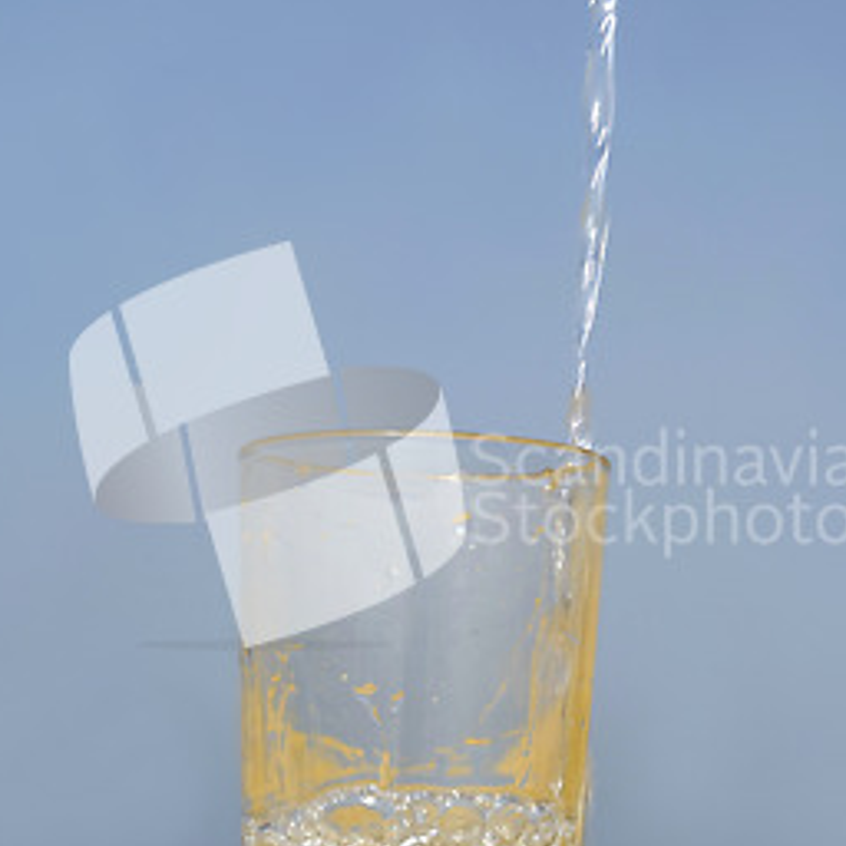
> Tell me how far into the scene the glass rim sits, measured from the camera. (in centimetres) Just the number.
41.9
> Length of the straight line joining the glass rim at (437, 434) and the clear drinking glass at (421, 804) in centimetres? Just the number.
5.6
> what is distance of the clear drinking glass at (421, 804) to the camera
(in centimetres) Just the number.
41.3
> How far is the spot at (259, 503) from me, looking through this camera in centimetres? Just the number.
42.1
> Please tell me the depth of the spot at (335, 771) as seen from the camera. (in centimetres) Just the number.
41.4
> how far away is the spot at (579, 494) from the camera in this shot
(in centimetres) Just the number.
42.1
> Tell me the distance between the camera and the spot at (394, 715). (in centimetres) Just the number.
41.1
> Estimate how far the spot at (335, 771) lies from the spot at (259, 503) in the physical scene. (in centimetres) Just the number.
4.3
